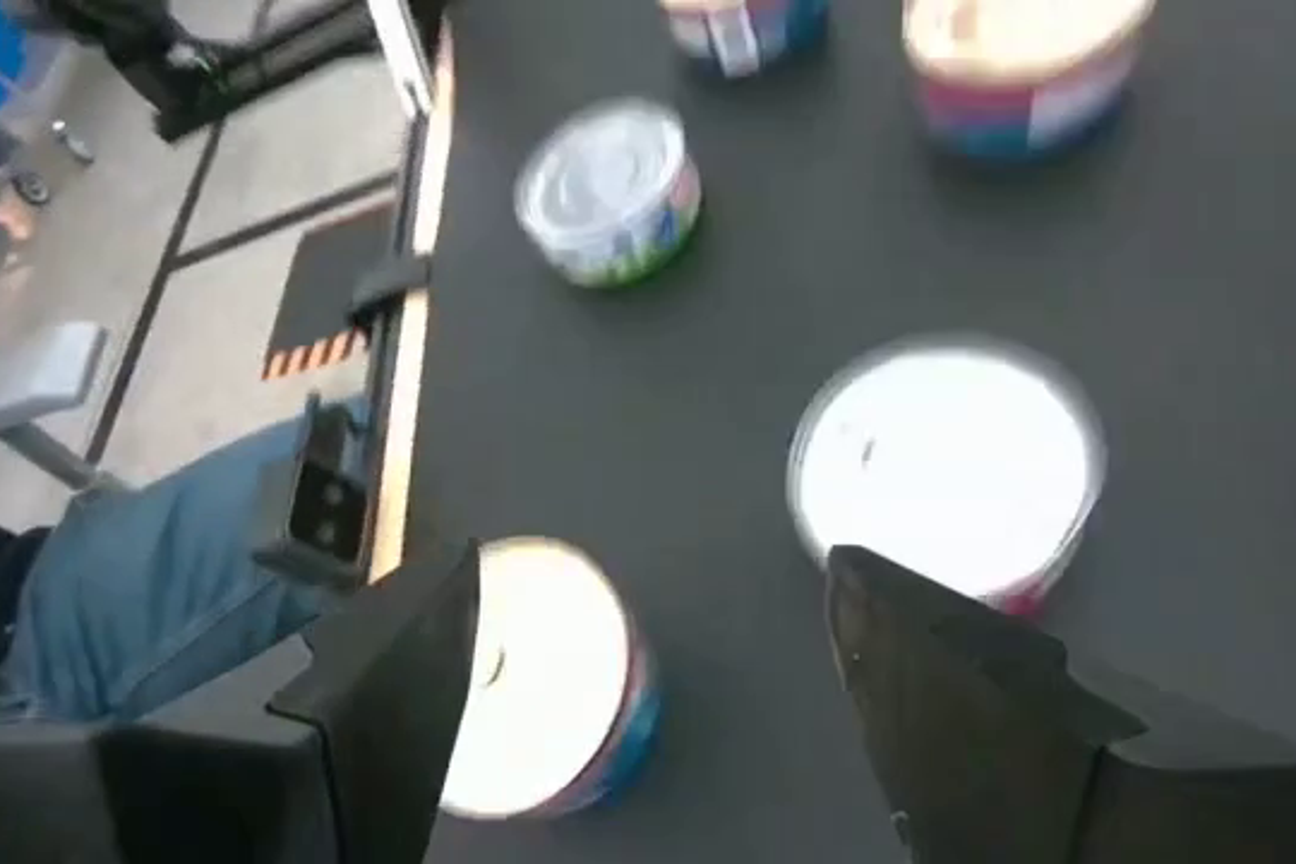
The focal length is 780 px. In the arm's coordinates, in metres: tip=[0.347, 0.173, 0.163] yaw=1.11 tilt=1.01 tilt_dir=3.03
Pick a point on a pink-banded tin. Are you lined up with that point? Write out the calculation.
Pink-banded tin: pixel (560, 723)
Where the gripper would land if lowered vertically: (882, 759)
Error right in the image ≈ -0.082 m
Error up in the image ≈ 0.008 m
Image right, in the arm's axes = (cos(yaw), sin(yaw)) = (cos(1.11), sin(1.11)) = (0.445, 0.896)
Image up, in the arm's axes = (-sin(yaw), cos(yaw)) = (-0.896, 0.445)
Move = error right × image right + error up × image up = -0.082 × (0.445, 0.896) + 0.008 × (-0.896, 0.445) = (-0.044, -0.070) m
Goal = tip + move = (0.347, 0.173) + (-0.044, -0.070) = (0.303, 0.103) m
Length of the move = √((-0.044)² + (-0.070)²) = 0.083 m
Lined up (within 0.02 m)? 0.083 ≥ 0.02, so no
